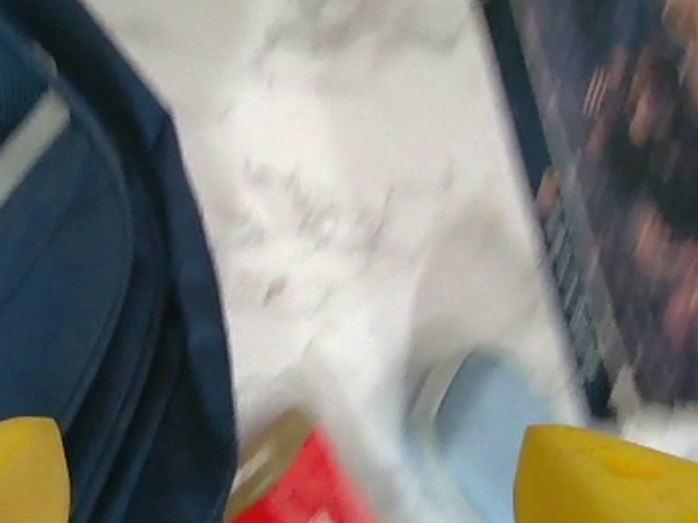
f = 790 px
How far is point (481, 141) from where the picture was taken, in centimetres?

About 50.1 centimetres.

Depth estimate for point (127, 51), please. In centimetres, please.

About 35.2 centimetres.

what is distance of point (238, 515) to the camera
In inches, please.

Its depth is about 12.6 inches.

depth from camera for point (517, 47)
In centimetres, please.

About 16.6 centimetres.

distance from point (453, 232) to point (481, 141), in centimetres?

I'd say 7.5 centimetres.

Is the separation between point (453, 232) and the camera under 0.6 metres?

yes

